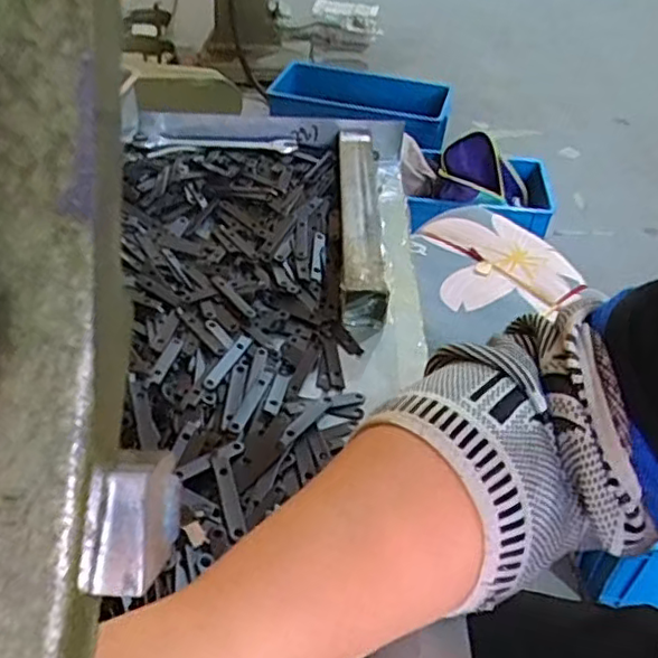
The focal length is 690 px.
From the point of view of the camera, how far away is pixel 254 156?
1.997 feet

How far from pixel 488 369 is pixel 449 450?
0.054 meters

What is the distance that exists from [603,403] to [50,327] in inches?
9.53

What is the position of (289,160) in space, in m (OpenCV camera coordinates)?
(-0.035, -0.150, 0.612)

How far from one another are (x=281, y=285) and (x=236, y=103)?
1281mm

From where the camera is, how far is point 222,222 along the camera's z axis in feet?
1.795

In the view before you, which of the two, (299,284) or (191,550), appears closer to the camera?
(191,550)

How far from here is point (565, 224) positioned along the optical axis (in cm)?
207.1

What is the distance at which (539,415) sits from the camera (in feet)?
0.984

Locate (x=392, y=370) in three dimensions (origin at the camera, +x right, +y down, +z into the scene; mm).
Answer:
(40, 27, 437)

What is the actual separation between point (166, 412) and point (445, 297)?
59.4 cm

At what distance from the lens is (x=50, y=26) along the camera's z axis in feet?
0.312

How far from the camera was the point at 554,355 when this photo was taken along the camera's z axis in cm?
31.0

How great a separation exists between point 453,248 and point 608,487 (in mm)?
752

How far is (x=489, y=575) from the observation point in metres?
0.274

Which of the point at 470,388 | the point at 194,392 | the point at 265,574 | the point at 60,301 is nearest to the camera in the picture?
the point at 60,301

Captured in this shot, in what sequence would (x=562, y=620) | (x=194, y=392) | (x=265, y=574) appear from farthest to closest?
(x=562, y=620), (x=194, y=392), (x=265, y=574)

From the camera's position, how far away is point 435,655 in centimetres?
29.8

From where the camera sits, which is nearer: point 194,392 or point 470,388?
point 470,388

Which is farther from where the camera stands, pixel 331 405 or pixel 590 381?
pixel 331 405

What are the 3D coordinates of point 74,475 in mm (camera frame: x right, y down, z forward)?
(-38, 22, 102)

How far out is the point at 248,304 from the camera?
462mm

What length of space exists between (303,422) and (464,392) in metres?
0.120
